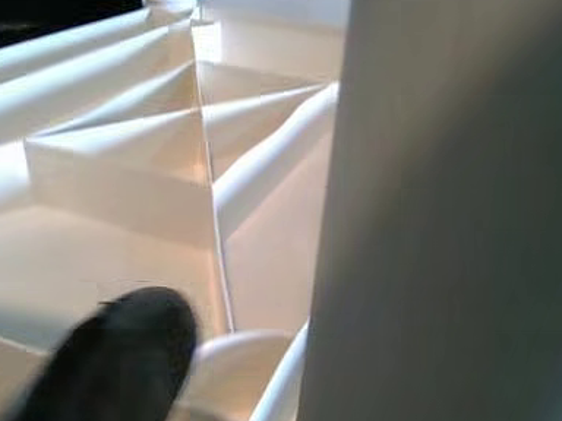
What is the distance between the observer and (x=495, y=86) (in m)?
0.059

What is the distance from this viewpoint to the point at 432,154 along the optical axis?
0.212 feet

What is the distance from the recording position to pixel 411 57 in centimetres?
6.5

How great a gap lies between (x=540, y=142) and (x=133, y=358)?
2.17 inches

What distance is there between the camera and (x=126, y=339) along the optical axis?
0.255ft

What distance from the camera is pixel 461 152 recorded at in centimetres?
6.2

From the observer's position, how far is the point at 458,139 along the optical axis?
62 millimetres

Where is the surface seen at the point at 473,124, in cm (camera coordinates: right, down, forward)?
(2.0, -0.9, 6.1)

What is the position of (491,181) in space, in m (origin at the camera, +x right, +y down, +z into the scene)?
(0.022, -0.003, 0.061)

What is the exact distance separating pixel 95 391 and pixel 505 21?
6.0 cm

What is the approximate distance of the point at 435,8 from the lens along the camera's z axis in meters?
0.063

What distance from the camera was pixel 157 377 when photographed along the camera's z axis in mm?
80

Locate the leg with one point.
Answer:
(529, 259)
